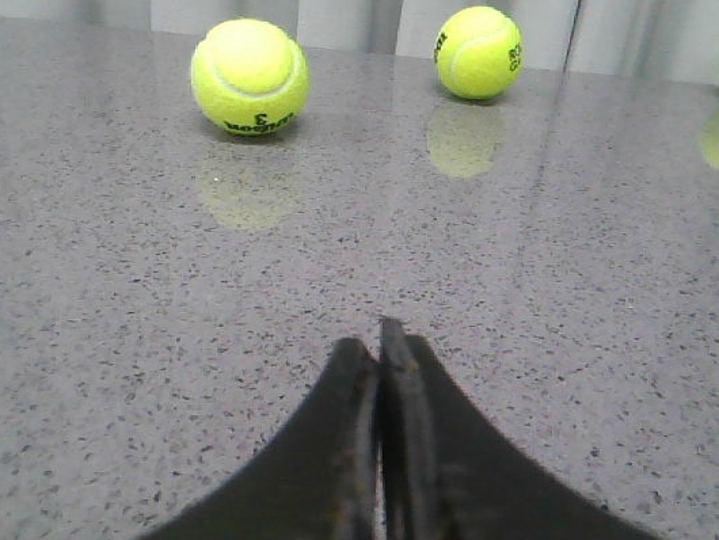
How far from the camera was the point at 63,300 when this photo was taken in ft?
0.80

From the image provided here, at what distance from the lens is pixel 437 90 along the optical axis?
52.8cm

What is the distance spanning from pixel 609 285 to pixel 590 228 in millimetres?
55

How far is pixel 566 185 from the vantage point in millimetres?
376

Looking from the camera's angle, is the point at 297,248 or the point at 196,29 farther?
the point at 196,29

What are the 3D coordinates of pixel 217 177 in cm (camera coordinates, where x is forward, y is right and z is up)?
(34.7, -7.4, 4.9)

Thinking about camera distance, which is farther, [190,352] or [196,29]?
[196,29]

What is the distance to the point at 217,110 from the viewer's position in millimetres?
379

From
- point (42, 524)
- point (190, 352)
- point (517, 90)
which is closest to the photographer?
point (42, 524)

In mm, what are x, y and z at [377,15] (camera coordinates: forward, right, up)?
(617, 17, 240)

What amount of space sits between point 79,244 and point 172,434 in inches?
4.68

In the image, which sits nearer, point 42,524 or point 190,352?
point 42,524

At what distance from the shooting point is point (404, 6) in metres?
0.60

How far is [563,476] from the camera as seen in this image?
191 mm

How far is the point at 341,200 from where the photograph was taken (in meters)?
0.34

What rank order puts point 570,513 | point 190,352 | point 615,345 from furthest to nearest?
point 615,345, point 190,352, point 570,513

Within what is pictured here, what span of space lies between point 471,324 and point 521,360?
0.02 meters

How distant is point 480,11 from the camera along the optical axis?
48.1cm

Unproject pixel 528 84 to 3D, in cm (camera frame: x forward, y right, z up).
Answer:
(56.5, 14.6, 16.0)

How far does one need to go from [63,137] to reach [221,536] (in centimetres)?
36.0

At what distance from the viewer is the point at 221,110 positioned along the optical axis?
0.38 m

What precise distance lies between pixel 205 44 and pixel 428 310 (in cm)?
21.7

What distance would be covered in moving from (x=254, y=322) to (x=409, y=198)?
5.18 inches
